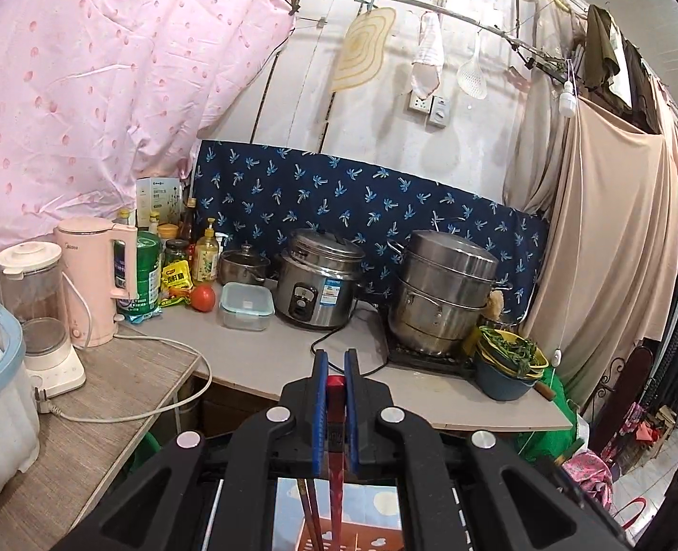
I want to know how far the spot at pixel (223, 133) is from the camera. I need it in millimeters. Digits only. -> 1058
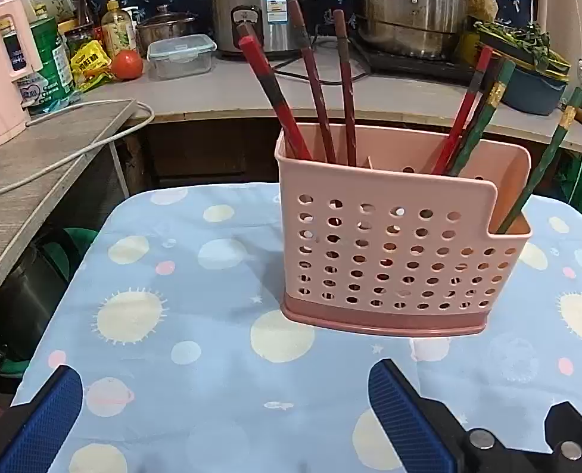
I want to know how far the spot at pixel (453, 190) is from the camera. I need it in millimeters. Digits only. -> 199
